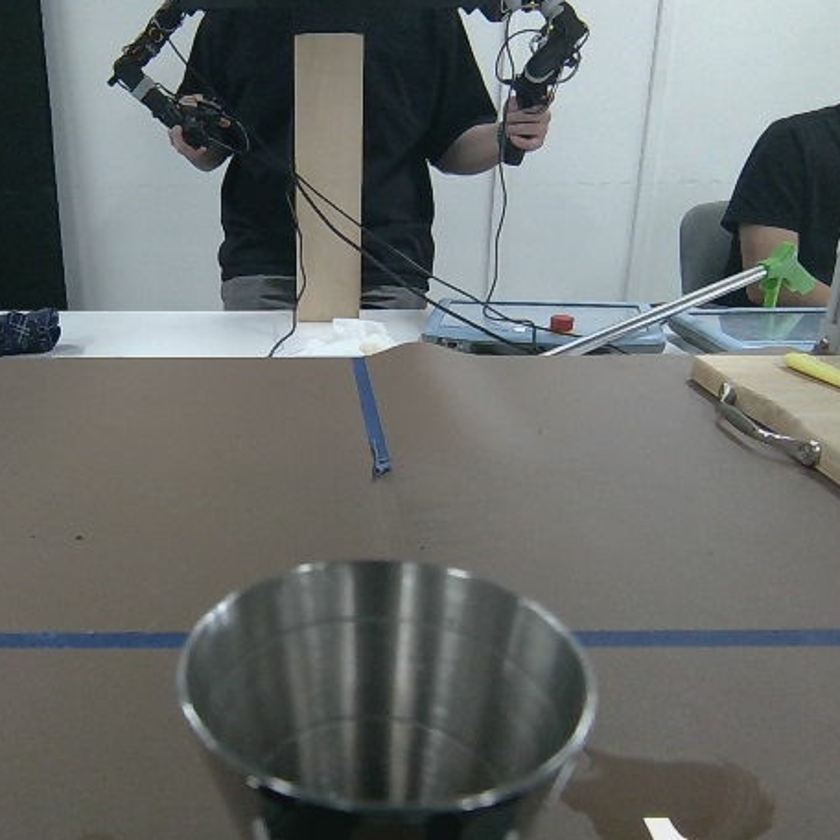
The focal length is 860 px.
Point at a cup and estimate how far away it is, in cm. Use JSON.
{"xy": [387, 711], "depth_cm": 12.8}
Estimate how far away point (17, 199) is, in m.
2.29
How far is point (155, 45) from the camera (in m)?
1.30
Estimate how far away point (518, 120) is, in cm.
131.0
